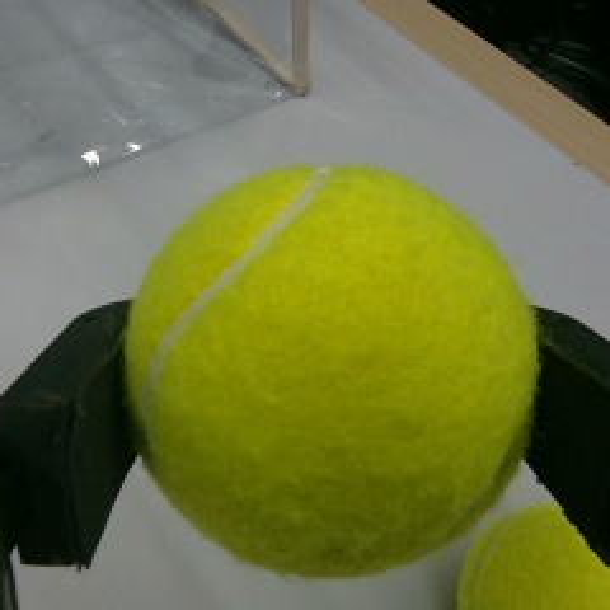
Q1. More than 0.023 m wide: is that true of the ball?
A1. yes

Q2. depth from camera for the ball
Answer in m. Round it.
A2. approx. 0.07 m

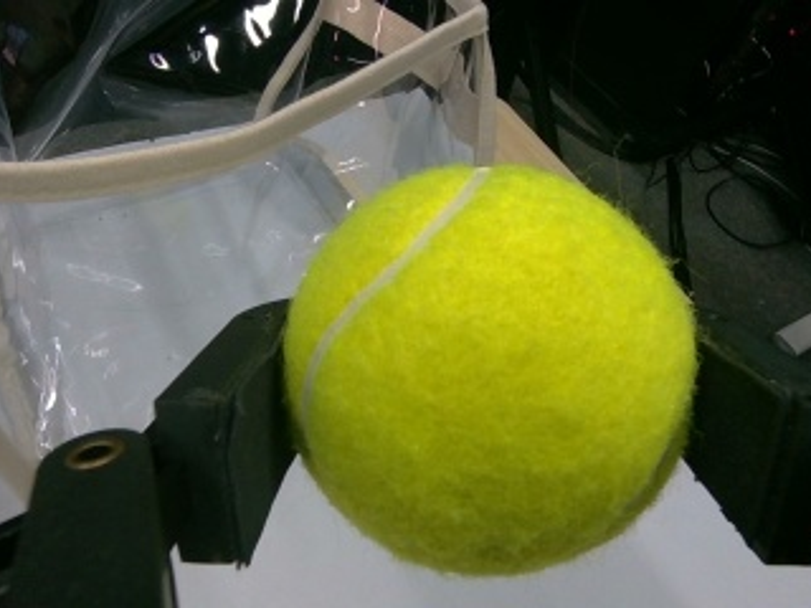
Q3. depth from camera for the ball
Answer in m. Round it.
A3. approx. 0.07 m

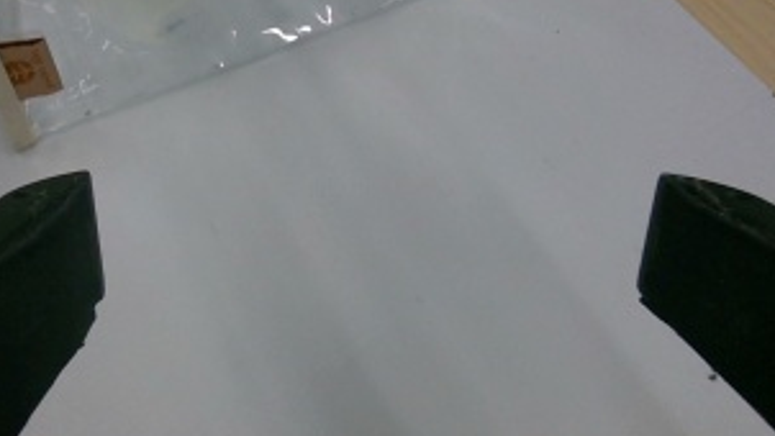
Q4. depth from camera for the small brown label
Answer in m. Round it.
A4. approx. 0.22 m

